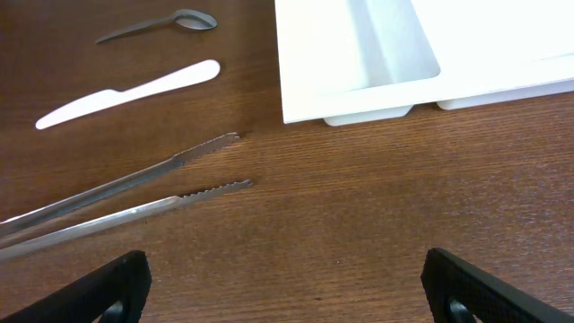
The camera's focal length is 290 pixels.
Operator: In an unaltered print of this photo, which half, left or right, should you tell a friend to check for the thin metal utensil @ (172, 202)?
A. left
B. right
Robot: A
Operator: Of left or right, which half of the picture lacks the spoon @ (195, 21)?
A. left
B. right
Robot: B
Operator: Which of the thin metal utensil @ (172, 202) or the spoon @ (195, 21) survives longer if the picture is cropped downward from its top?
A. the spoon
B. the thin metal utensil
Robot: B
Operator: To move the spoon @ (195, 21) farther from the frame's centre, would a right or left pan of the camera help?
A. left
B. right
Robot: B
